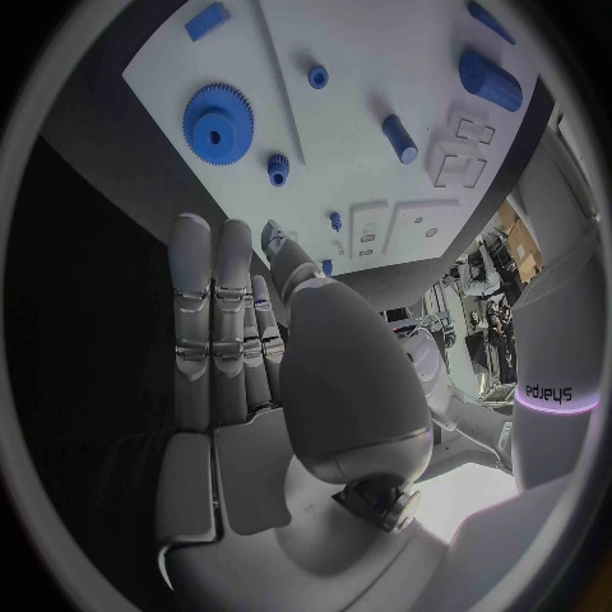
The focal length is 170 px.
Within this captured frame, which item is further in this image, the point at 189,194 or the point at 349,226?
the point at 349,226

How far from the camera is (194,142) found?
99mm

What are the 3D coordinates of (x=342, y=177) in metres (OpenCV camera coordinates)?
(0.045, -0.113, 0.167)

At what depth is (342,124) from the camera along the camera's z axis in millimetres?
108

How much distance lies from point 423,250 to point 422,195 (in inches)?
5.48

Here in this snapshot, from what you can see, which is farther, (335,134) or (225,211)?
(225,211)

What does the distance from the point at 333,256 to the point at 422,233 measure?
16.5 cm

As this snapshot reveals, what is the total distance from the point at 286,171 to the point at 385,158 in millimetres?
104

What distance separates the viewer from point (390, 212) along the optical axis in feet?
0.694

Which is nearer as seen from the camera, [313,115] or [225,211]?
[313,115]

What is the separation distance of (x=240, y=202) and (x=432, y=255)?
38.4cm

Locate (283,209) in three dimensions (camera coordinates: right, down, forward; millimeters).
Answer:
(-23, -97, 202)

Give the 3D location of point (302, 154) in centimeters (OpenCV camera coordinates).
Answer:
(0.1, -11.7, 14.2)

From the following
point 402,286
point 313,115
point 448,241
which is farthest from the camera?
point 402,286

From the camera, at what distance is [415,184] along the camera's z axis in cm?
16.6

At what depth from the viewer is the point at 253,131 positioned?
0.367ft

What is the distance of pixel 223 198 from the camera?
173 mm

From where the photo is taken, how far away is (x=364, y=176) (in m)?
0.165

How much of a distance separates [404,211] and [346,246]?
0.356ft

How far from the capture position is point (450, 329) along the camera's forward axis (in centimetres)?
122.7

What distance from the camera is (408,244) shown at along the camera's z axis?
268 mm

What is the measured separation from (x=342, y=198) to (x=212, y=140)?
0.500ft

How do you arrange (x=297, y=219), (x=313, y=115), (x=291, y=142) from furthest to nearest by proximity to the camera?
(x=297, y=219) → (x=291, y=142) → (x=313, y=115)
